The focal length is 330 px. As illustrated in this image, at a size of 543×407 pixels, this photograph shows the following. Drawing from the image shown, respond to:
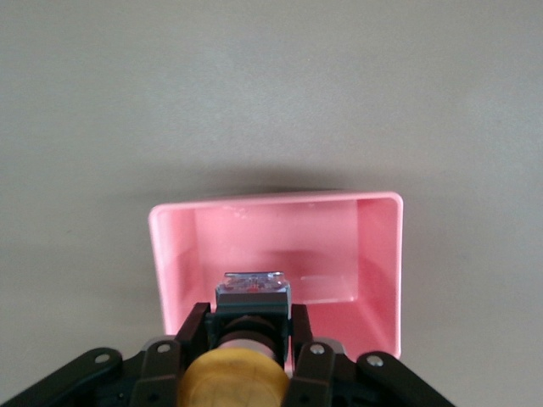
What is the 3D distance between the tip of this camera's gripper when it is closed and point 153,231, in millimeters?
76

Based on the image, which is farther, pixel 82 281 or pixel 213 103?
pixel 82 281

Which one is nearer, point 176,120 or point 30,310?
point 176,120

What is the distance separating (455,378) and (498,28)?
0.28 meters

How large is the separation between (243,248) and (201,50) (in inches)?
5.93

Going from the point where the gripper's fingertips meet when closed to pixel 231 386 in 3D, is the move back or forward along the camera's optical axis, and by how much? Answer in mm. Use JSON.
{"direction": "back", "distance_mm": 65}

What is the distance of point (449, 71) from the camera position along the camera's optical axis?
24.1 centimetres

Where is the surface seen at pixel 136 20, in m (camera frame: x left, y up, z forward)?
(0.098, 0.131, 0.232)

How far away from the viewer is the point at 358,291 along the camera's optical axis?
0.27 meters

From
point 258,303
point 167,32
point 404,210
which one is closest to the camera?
point 258,303

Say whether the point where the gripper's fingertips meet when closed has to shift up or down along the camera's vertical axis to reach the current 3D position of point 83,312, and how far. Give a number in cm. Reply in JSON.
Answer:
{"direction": "down", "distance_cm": 2.9}

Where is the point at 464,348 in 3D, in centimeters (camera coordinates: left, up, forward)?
(-16.5, -12.5, 28.1)

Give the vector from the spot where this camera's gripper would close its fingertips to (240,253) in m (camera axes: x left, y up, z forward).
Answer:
(0.015, 0.021, 0.097)

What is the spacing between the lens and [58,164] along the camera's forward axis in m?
0.25

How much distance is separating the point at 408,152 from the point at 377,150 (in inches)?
0.94

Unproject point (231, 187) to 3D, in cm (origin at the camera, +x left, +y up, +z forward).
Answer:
(3.3, 1.3, 25.4)

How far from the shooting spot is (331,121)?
24.6cm

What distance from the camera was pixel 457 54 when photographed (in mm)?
239

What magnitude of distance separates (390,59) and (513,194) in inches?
5.71

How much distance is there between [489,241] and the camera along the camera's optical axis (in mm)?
265

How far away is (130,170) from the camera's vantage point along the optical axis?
25.0cm

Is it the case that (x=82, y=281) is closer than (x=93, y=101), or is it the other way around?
(x=93, y=101)

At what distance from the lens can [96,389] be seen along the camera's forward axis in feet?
0.33

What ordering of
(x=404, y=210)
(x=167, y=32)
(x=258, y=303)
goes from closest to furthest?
(x=258, y=303) → (x=167, y=32) → (x=404, y=210)

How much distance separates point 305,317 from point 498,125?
220 millimetres

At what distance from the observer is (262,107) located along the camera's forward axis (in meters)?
0.24

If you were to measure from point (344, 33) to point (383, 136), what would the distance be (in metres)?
0.08
